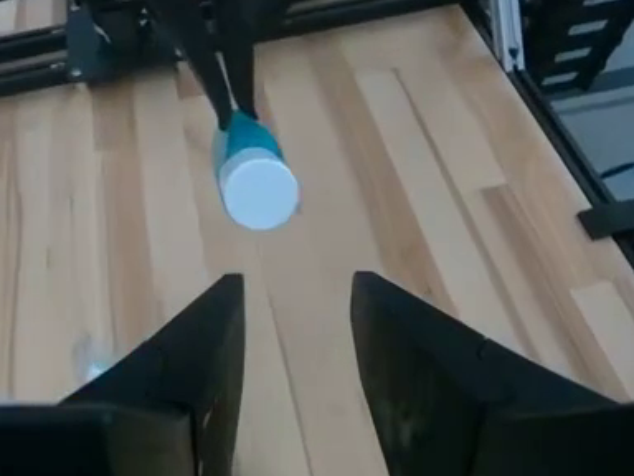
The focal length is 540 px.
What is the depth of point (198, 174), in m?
0.487
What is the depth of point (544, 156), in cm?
46.7
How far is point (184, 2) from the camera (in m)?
0.202
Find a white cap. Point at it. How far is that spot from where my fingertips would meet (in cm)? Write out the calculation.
Where the fingertips would meet: pixel (303, 293), depth ≈ 11.0 cm
White cap: pixel (260, 194), depth ≈ 16.1 cm
Forward = object depth - fingertip depth = 16.1 - 11.0 = 5.1 cm
Right of the fingertips ≈ -0.8 cm
Down from the fingertips ≈ -2.1 cm
Straight-line distance = √(forward² + right² + down²) = √(5.1² + (-0.8)² + (-2.1)²) = 5.6 cm
